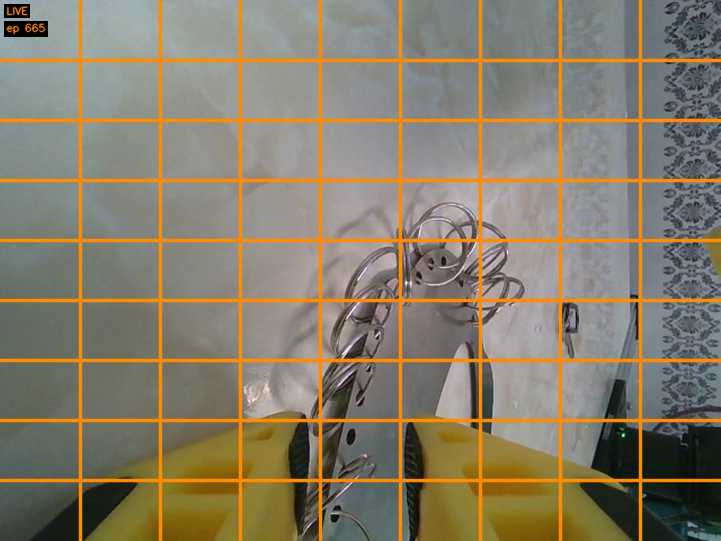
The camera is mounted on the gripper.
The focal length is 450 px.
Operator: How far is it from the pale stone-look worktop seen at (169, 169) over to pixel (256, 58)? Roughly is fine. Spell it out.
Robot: Three centimetres
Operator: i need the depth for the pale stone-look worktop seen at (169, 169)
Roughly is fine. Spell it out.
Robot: Eight centimetres
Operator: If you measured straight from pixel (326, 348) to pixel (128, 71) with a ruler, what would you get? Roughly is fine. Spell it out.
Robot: Seven centimetres
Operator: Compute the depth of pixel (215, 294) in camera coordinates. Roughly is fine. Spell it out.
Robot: Nine centimetres
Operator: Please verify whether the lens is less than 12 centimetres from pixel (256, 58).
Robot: Yes
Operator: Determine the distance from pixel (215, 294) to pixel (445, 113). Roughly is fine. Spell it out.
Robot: Twelve centimetres
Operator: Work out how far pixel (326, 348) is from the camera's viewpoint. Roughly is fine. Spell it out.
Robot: Eleven centimetres
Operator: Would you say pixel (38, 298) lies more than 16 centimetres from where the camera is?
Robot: No
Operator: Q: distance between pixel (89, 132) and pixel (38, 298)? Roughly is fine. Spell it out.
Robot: Three centimetres
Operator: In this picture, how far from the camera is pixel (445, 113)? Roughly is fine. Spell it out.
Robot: Sixteen centimetres
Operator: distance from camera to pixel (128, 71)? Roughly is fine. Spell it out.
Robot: Seven centimetres
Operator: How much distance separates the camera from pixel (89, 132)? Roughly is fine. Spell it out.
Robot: Seven centimetres
